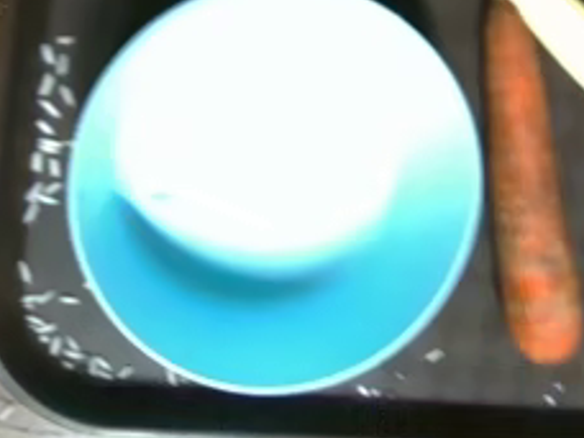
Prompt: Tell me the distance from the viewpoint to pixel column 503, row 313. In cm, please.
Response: 31.4 centimeters

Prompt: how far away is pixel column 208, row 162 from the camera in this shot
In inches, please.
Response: 10.8 inches

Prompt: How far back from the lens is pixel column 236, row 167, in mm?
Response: 277 millimeters

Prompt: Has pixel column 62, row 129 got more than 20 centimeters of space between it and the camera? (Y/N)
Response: Y

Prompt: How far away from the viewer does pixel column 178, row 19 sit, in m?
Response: 0.223 meters

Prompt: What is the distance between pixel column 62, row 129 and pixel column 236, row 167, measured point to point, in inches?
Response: 2.3 inches

